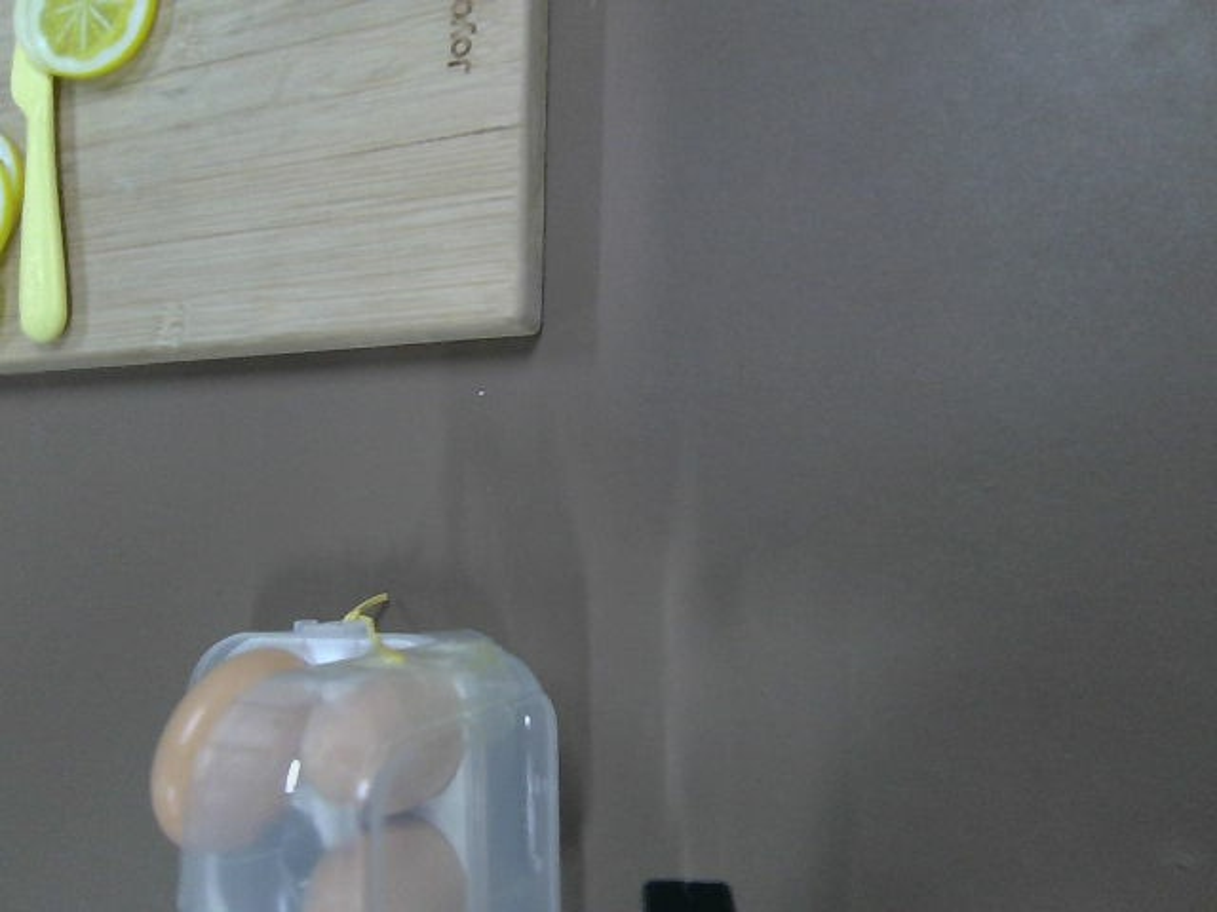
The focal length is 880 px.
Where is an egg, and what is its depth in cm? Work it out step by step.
Pixel: (421, 874)
Edges: (318, 865), (461, 865)
Size in pixels = 461 - 318 = 143 px
Actual size ≈ 3.9 cm
Distance = focal length * actual size / size in pixels = 880 * 3.9 / 143 = 24.0 cm
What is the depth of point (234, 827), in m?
0.25
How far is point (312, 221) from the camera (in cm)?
30.6
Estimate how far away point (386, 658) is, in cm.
25.7
